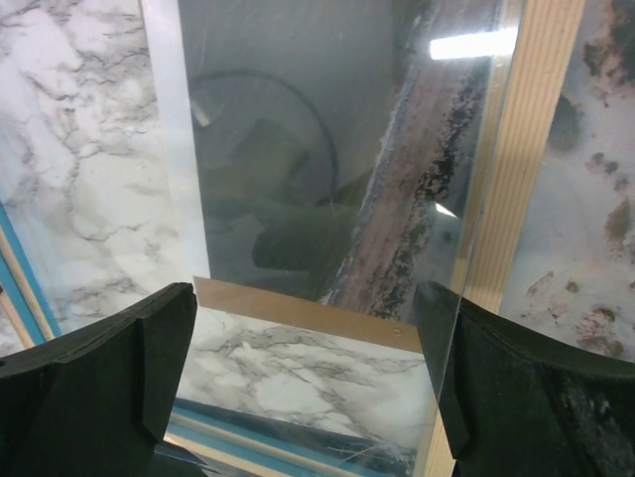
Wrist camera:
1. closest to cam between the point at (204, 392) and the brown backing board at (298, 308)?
The brown backing board at (298, 308).
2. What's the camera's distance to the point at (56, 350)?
0.084 m.
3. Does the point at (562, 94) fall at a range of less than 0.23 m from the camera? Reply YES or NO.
YES.
